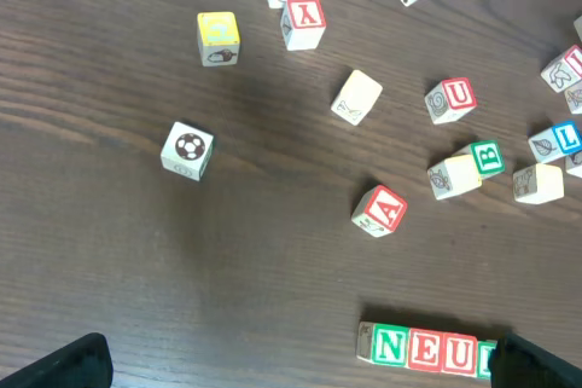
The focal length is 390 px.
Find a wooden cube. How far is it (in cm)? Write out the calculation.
Position in the image: (566, 70)
Edges: (557, 58), (577, 81)
Size in pixels = sqrt((577 - 557)^2 + (81 - 58)^2) = 30 px
True size: about 3.3 cm
Depth = focal length * true size / size in pixels = 390 * 3.3 / 30 = 42.9 cm
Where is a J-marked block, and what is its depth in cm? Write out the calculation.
Position in the image: (382, 207)
Edges: (367, 231), (393, 192)
Size in pixels = sqrt((393 - 367)^2 + (231 - 192)^2) = 47 px
True size: about 3.8 cm
Depth = focal length * true size / size in pixels = 390 * 3.8 / 47 = 31.5 cm
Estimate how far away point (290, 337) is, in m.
0.308
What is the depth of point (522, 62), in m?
0.428
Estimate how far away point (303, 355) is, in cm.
30.8
